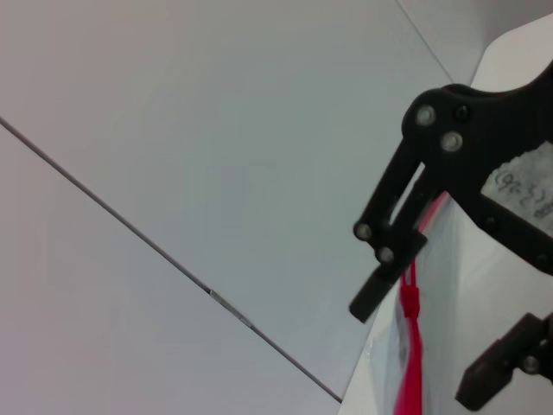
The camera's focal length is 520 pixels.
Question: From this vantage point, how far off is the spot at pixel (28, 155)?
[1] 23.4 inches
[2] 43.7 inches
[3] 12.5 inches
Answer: [3]

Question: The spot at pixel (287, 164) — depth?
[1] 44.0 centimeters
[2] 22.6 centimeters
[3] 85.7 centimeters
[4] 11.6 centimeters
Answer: [1]

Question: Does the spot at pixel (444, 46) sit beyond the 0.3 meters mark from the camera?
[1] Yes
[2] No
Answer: [1]

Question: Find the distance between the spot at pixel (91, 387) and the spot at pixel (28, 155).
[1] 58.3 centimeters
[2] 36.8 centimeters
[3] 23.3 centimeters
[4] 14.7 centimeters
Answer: [4]

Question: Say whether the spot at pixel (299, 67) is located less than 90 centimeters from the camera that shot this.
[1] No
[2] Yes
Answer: [2]

